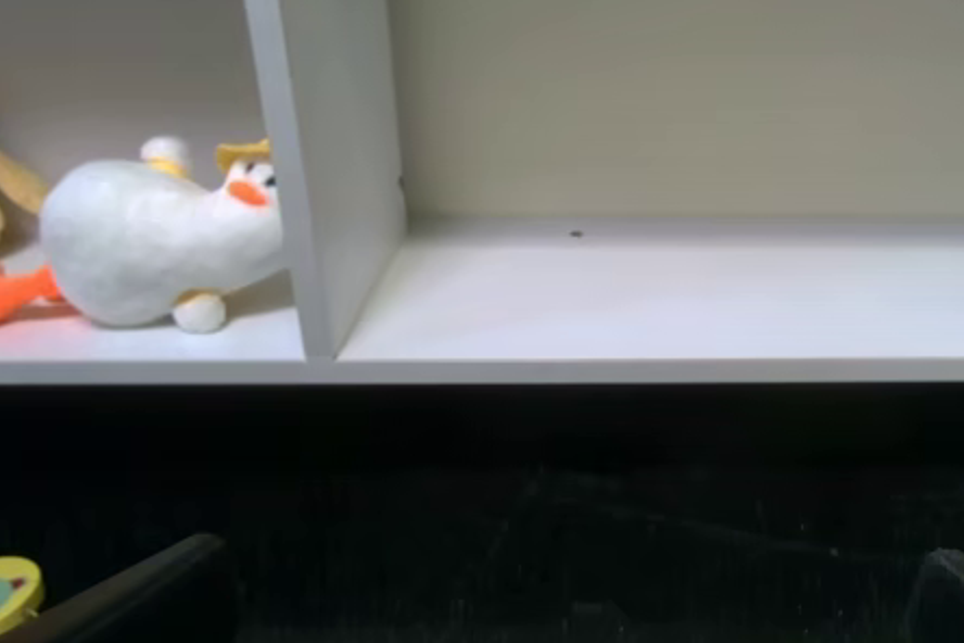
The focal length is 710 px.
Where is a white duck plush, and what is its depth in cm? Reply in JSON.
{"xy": [155, 242], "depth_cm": 31.3}
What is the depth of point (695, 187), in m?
0.482
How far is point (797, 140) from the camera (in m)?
0.468
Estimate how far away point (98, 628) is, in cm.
7.2
